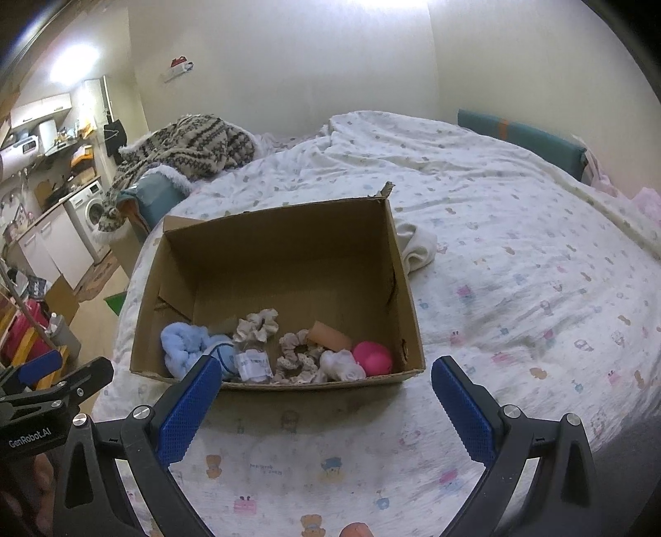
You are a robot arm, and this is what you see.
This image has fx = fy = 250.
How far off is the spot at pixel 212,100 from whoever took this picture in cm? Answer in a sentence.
It's about 120.1cm away.
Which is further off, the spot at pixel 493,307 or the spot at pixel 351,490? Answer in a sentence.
The spot at pixel 493,307 lies farther out.
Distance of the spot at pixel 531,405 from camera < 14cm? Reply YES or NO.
NO
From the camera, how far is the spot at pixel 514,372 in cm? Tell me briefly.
About 21.3cm.
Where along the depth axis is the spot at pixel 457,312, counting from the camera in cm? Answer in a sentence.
The spot at pixel 457,312 sits about 30.5cm away.
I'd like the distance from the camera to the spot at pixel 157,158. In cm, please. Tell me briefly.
58.6cm from the camera.
